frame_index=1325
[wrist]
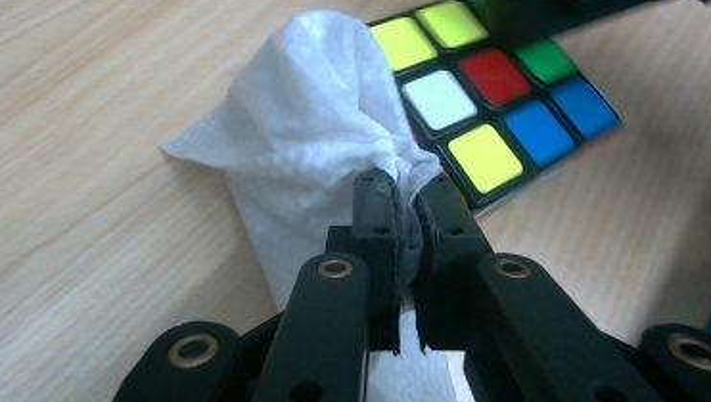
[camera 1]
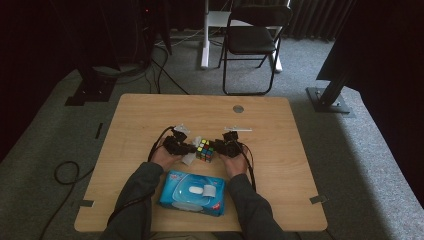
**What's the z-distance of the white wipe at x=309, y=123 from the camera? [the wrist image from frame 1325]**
8.6 centimeters.

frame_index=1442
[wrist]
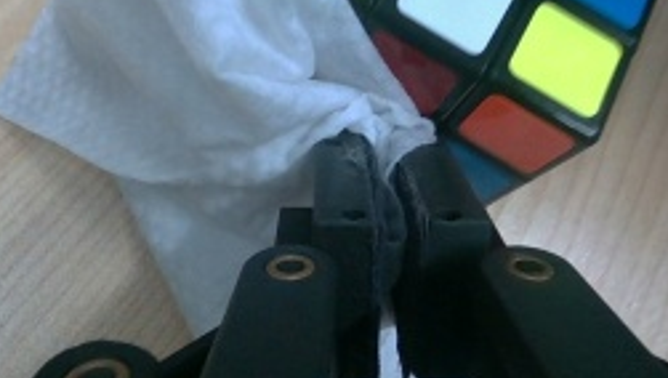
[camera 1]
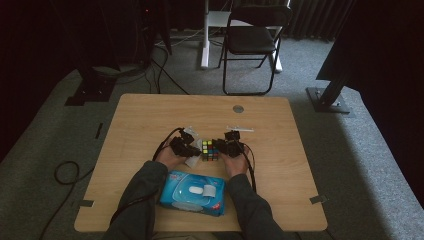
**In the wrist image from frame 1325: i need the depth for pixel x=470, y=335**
6.6 centimeters.

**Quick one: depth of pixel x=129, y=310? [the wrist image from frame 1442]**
11.7 centimeters.

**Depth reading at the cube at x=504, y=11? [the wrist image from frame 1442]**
8.6 centimeters.

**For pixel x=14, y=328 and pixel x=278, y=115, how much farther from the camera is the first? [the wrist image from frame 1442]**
2.9 centimeters.

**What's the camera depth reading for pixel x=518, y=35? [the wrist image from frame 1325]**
10.6 centimeters.

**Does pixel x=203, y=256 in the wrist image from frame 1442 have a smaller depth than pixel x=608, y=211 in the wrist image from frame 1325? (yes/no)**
Yes.

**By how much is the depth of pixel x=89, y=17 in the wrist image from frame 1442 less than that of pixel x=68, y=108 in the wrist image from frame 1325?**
4.6 centimeters.

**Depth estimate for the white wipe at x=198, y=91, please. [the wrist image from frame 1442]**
8.8 centimeters.

